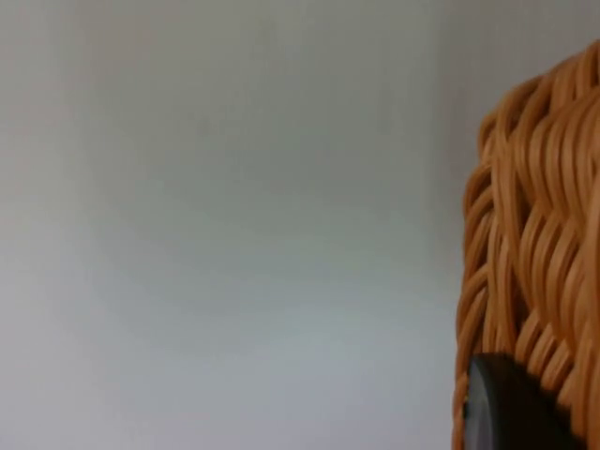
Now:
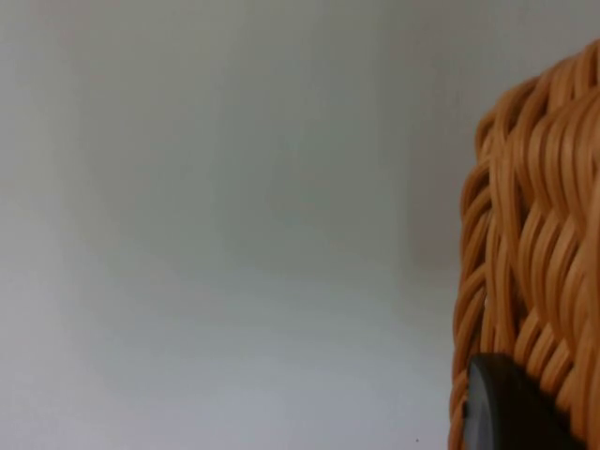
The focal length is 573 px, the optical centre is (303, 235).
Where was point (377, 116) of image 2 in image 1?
[362, 245]
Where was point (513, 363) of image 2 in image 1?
on the gripper
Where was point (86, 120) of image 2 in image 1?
[112, 286]
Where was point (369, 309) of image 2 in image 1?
[366, 407]
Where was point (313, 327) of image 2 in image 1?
[316, 427]
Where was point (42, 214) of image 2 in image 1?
[84, 363]
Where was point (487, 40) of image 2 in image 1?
[464, 164]
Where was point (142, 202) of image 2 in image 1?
[162, 344]
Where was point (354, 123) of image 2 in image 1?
[341, 253]
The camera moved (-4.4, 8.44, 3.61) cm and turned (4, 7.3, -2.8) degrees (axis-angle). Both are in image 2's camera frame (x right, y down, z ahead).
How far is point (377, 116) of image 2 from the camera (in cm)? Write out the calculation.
Same point in image 1: (362, 245)
Lens distortion: small
Without the rotation = (362, 245) rotated by (-4, -7.3, 2.8) degrees = (287, 286)
Shift in y = 286 - 116 = 170 px
Pixels from centre = 286 - 235 = 51 px
Depth = (focal length * move down - pixels from centre * move ahead) / shift = (573 * 8.44 - 51 * 3.61) / 170 = (4836.12 - 184.11) / 170 = 4652.01 / 170 = 27.4 cm
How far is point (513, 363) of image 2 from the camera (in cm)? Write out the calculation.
Same point in image 1: it moves with the camera, so can't triangulate
Depth: about 12.4 cm
